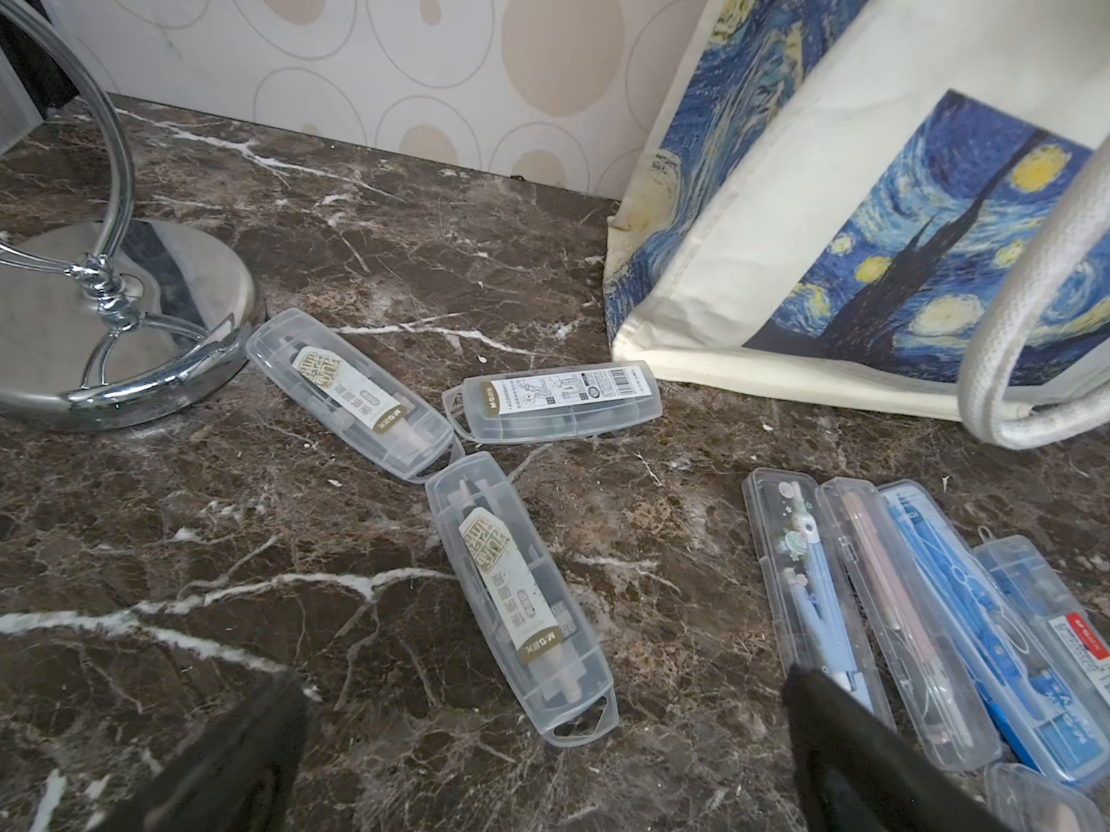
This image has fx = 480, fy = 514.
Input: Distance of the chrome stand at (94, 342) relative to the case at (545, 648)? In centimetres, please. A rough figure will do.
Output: Approximately 28 cm
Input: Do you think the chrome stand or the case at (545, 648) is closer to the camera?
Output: The case
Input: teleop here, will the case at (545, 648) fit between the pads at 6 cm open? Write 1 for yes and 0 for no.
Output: 1
